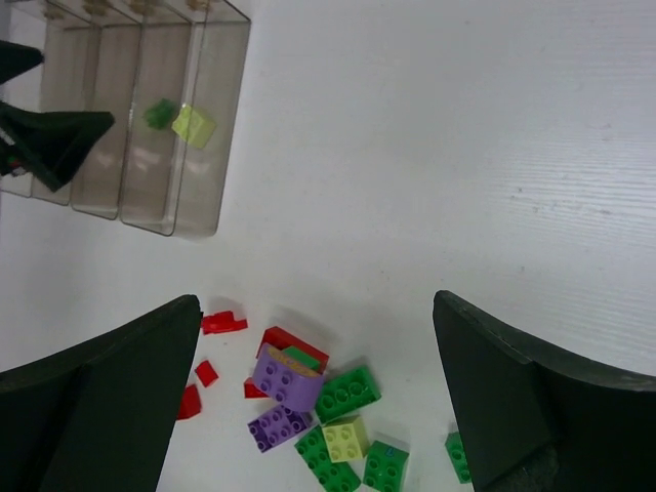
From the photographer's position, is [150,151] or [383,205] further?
[150,151]

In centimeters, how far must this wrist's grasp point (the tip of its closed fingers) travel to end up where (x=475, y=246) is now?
20.6

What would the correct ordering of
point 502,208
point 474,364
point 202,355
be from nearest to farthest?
point 474,364, point 502,208, point 202,355

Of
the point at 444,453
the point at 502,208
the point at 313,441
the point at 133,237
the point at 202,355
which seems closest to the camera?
the point at 502,208

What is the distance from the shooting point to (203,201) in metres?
0.43

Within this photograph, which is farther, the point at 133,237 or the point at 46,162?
the point at 133,237

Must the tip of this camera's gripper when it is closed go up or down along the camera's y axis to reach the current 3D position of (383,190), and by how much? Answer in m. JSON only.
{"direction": "up", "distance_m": 0.069}

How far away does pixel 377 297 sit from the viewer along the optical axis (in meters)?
0.35

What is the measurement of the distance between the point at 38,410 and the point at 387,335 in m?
0.30

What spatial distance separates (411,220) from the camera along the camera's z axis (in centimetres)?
33.7

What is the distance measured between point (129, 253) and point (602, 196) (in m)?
0.48

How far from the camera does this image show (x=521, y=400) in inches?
3.17

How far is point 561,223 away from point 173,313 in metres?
0.27

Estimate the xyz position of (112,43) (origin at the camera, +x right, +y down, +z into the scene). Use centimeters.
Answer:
(-26.7, -25.2, 49.1)

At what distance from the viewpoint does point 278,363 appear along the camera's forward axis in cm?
33.1

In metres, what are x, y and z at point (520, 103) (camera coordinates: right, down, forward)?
(0.141, -0.109, 0.299)

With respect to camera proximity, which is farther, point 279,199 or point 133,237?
point 133,237

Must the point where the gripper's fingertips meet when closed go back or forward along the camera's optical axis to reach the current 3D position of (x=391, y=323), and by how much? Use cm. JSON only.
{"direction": "forward", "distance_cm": 19.8}

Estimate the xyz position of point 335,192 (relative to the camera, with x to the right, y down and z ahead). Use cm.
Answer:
(0.5, -5.1, 36.7)

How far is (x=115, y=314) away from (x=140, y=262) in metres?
0.08

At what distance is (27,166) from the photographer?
1.051 ft

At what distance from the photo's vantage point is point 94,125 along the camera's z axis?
13.61 inches

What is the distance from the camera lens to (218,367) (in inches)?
17.01

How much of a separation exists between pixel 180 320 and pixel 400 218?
24.1 centimetres

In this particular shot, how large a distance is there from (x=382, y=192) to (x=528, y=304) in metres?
0.14

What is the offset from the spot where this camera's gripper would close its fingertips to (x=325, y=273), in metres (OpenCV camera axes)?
(0.001, 0.003, 0.224)

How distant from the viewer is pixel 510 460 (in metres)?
0.09
